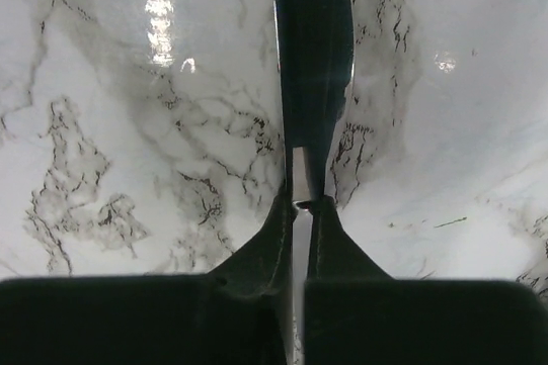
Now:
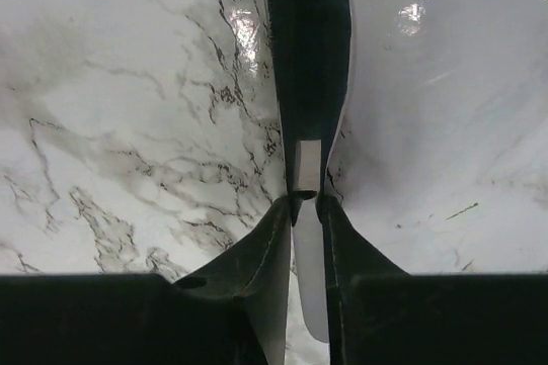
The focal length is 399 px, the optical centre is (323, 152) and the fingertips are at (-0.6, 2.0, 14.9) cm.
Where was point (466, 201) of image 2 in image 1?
[458, 214]
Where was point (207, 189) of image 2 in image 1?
[227, 141]
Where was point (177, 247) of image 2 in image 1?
[152, 200]
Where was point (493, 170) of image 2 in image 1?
[494, 190]
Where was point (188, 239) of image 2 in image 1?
[171, 193]
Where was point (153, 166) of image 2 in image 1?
[180, 99]
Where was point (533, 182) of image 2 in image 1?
[516, 208]
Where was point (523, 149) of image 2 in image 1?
[524, 176]
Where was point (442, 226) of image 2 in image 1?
[427, 233]
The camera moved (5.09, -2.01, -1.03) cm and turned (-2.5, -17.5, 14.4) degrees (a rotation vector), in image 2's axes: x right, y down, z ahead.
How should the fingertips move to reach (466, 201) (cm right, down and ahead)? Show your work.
In image 1: (458, 214)
Lens distortion: small
Without the rotation = (458, 214) rotated by (2.5, 17.5, -14.4) degrees = (625, 147)
Shift in x = 625 - 466 = 159 px
Pixels from centre = 625 - 323 = 302 px
Depth = (focal length · move right - pixels from centre · move ahead) / shift = (399 · 5.09 - 302 · (-1.03)) / 159 = (2030.91 - (-311.06)) / 159 = 2341.97 / 159 = 14.7 cm
Right of the camera = (x - centre x) · depth / focal length = (466 - 323) · 14.7 / 399 = 5.3 cm
Down from the camera = (y - centre y) · depth / focal length = (201 - 152) · 14.7 / 399 = 1.8 cm
From the fingertips = (right, down, depth) - fingertips = (5.3, 1.8, 14.7) - (-0.6, 2.0, 14.9) = (5.9, -0.2, -0.2) cm
Would closing now pinch that exact spot? no
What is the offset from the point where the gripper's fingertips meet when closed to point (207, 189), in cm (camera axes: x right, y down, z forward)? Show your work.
In image 1: (227, 141)
Lens distortion: small
Without the rotation = (227, 141) rotated by (2.5, 17.5, -14.4) degrees = (348, 133)
Shift in x = 348 - 207 = 141 px
Pixels from centre = 348 - 323 = 25 px
Depth = (focal length · move right - pixels from centre · move ahead) / shift = (399 · 5.09 - 25 · (-1.03)) / 141 = (2030.91 - (-25.75)) / 141 = 2056.66 / 141 = 14.6 cm
Right of the camera = (x - centre x) · depth / focal length = (207 - 323) · 14.6 / 399 = -4.2 cm
Down from the camera = (y - centre y) · depth / focal length = (189 - 152) · 14.6 / 399 = 1.4 cm
From the fingertips = (right, down, depth) - fingertips = (-4.2, 1.4, 14.6) - (-0.6, 2.0, 14.9) = (-3.6, -0.6, -0.3) cm
Would closing now pinch that exact spot? maybe
